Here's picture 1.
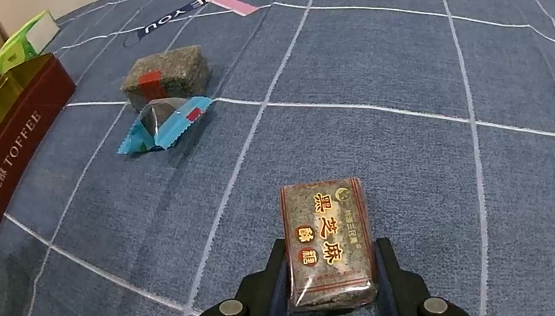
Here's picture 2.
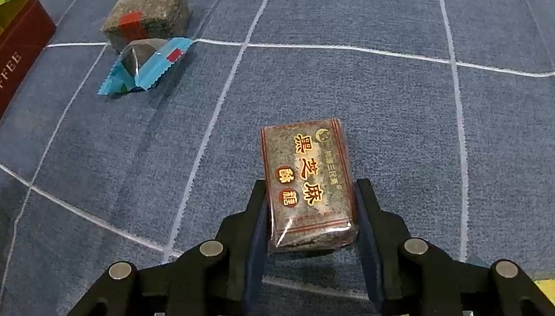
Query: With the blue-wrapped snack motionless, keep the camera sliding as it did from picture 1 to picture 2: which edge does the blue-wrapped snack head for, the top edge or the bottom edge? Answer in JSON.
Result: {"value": "the top edge"}
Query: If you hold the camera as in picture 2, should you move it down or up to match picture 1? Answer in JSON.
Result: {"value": "up"}
